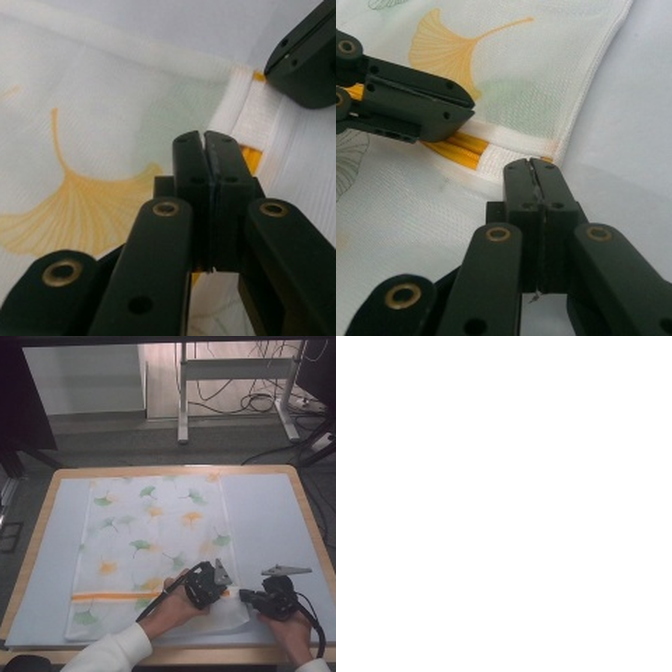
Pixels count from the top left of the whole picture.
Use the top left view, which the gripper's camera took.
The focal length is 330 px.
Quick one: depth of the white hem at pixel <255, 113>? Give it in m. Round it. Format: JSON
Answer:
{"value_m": 0.11}
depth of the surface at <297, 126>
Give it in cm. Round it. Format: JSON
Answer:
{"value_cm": 11}
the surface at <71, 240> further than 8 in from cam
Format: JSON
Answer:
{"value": false}
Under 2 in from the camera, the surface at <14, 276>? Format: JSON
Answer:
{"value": false}
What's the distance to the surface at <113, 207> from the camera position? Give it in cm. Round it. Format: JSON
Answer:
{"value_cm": 11}
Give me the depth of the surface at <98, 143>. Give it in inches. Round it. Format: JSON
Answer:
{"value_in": 5}
